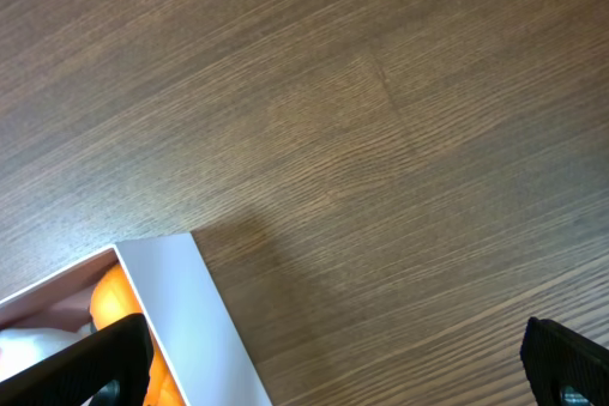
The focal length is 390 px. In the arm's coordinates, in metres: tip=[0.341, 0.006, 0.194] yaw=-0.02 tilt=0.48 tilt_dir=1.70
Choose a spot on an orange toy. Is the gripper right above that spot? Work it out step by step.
Orange toy: pixel (114, 301)
Spot straight below the gripper: (367, 249)
Gap right in the image ≈ -0.164 m
Gap up in the image ≈ -0.031 m
Image right, in the arm's axes = (cos(yaw), sin(yaw)) = (cos(-0.02), sin(-0.02)) = (1.000, -0.020)
Image up, in the arm's axes = (-sin(yaw), cos(yaw)) = (0.020, 1.000)
Move = gap right · image right + gap up · image up = -0.164 · (1.000, -0.020) + (-0.031) · (0.020, 1.000) = (-0.165, -0.028) m
Goal = tip + move = (0.341, 0.006) + (-0.165, -0.028) = (0.176, -0.022) m
Distance to move = √((-0.165)² + (-0.028)²) = 0.167 m
Lined up (within 0.02 m)? 0.167 ≥ 0.02, so no
